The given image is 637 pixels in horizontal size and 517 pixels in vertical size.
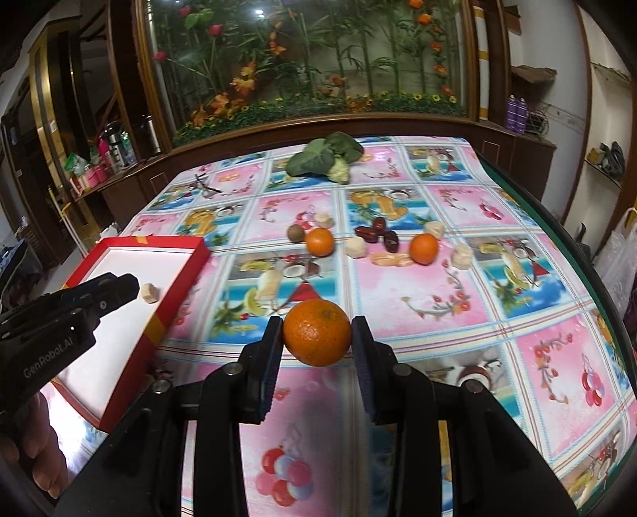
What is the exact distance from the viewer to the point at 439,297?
20.4 cm

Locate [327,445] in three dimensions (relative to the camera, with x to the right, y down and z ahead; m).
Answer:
(0.008, 0.120, 0.128)

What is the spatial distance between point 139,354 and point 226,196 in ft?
1.075

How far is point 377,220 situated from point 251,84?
112.3 centimetres

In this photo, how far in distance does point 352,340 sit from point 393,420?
52 millimetres

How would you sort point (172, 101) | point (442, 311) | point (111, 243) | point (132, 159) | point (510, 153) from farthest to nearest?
1. point (132, 159)
2. point (172, 101)
3. point (510, 153)
4. point (111, 243)
5. point (442, 311)

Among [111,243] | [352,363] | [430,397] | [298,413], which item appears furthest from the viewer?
[111,243]

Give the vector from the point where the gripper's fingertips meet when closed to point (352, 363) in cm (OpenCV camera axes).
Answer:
(2.7, 4.0, 4.3)

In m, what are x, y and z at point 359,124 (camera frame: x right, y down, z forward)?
(0.212, -0.667, 1.036)

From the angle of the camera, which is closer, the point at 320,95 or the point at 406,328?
the point at 406,328

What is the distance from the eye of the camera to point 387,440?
0.124 meters

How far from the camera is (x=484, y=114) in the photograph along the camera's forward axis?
99.8 cm

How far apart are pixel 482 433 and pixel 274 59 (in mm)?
1337

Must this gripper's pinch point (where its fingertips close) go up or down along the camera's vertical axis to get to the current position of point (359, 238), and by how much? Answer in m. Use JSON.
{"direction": "up", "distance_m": 0.062}

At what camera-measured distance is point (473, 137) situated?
0.979m

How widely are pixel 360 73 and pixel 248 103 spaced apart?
58.8 centimetres

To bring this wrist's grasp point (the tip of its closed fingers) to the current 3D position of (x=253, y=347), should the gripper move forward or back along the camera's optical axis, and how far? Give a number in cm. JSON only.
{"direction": "back", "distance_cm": 3.5}

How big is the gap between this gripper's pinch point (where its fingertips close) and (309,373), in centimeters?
6.2

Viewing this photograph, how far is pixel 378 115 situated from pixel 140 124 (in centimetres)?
137.5

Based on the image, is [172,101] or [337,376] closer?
[337,376]

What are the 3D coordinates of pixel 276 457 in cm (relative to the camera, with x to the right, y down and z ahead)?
(-2.6, 12.9, 12.3)

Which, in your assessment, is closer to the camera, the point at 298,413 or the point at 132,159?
the point at 298,413

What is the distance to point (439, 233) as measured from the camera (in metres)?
0.254

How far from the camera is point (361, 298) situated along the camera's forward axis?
0.218m

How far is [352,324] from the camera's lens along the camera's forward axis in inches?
4.59

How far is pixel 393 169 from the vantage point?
1.384ft

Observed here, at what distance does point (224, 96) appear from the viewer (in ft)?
3.207
